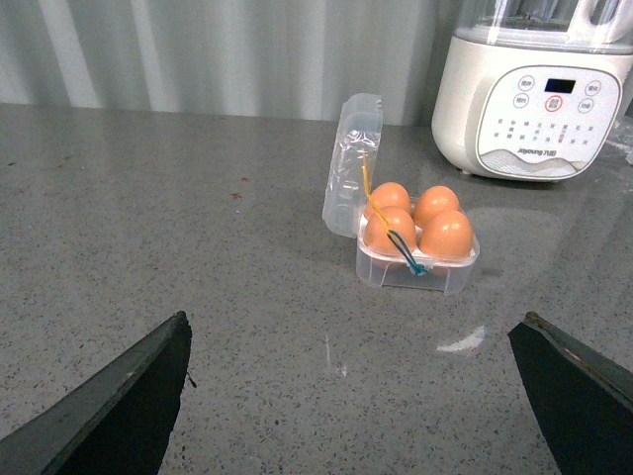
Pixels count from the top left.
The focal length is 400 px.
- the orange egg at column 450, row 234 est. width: 39 mm.
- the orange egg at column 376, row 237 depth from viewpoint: 316 mm.
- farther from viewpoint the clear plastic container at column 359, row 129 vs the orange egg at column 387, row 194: The orange egg.
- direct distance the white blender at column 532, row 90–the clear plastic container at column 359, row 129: 294 mm.
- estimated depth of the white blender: 450 mm.
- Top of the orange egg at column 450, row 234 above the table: 61 mm.
